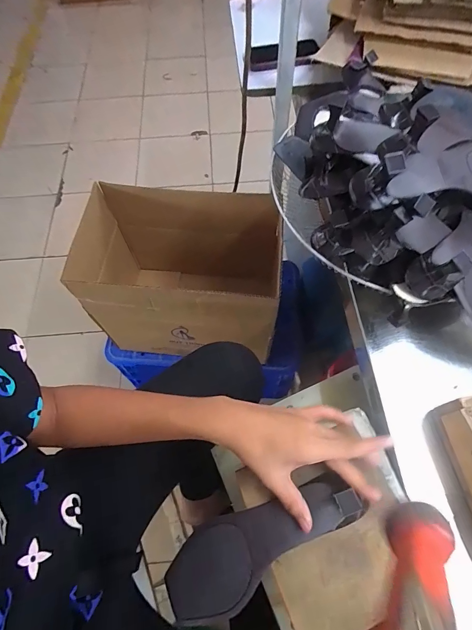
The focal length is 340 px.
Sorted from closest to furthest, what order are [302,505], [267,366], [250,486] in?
1. [302,505]
2. [250,486]
3. [267,366]

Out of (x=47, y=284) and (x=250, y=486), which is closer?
(x=250, y=486)

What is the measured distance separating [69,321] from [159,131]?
45.03 inches

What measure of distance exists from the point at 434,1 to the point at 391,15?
71 millimetres

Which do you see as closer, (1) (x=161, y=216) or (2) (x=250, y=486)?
(2) (x=250, y=486)

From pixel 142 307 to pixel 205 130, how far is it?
4.824 feet

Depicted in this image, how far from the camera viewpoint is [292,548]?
342 mm

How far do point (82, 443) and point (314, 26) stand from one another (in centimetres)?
108.9

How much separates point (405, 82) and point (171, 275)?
794 mm

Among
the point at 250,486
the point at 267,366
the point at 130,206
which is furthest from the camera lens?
the point at 267,366

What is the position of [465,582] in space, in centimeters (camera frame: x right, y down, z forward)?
(26.6, 30.9, 38.3)

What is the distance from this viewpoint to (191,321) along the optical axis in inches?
31.04

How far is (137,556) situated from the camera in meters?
0.493

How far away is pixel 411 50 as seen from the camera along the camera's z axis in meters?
0.665

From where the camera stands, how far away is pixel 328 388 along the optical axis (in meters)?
0.566

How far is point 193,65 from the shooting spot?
7.170 ft

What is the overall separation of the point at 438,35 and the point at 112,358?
106.4 centimetres

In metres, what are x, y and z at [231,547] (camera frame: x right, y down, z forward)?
(-0.004, 0.246, 0.352)

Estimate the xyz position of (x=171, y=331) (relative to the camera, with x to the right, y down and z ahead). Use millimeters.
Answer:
(-165, 43, 860)

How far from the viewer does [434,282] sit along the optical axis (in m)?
0.382

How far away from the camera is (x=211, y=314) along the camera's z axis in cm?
74.9

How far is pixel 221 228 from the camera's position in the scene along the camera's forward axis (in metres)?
0.916
